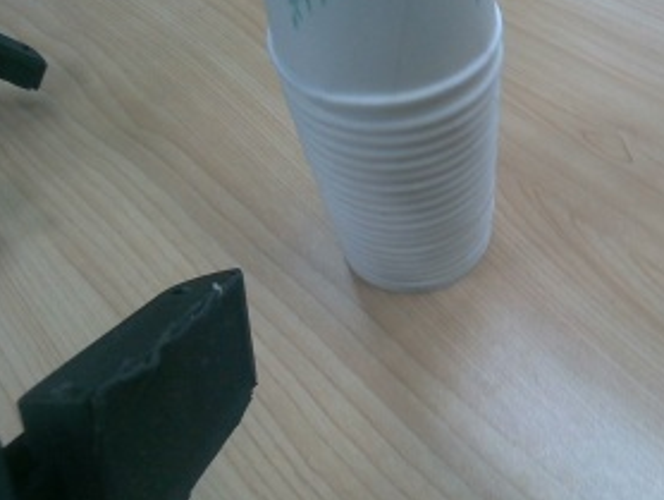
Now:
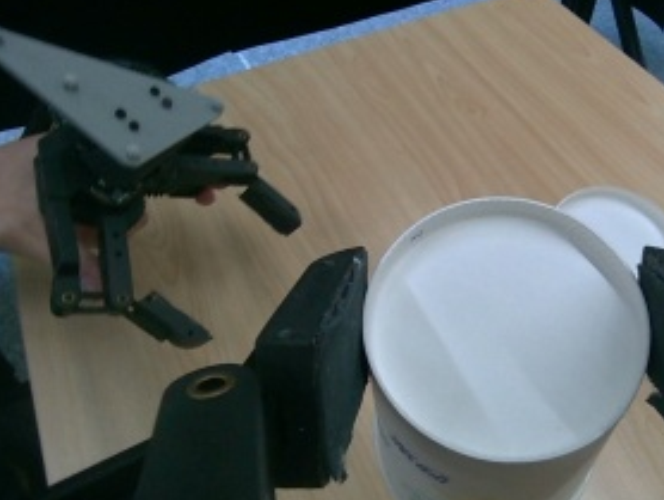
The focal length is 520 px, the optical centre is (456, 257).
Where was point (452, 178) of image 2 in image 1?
hidden
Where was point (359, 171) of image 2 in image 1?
[148, 38]
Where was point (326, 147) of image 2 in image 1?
[101, 23]
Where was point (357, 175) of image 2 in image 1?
[145, 44]
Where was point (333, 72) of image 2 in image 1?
out of view
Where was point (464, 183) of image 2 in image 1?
hidden
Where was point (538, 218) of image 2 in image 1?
out of view
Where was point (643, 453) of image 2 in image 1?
[573, 256]
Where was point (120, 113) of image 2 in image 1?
out of view
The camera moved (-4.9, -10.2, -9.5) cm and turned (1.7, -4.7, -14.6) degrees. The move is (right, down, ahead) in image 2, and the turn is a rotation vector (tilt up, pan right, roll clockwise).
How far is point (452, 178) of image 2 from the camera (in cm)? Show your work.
Match in image 1: hidden, so can't triangulate
Depth ≈ 45.5 cm
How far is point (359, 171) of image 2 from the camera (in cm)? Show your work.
Match in image 1: (148, 38)
Lens distortion: small
Without the rotation = (148, 38) rotated by (-1.7, 4.7, 14.6) degrees = (265, 2)
Parallax in y = 2 − 171 = -169 px
Pixels from centre = 2 − 257 = -255 px
Depth = (focal length × move down − pixels from centre × move ahead) ÷ parallax = (520 × (-10.2) − (-255) × (-9.5)) ÷ (-169) = (-5304 − 2422.5) ÷ (-169) = -7726.5 ÷ (-169) = 45.7 cm
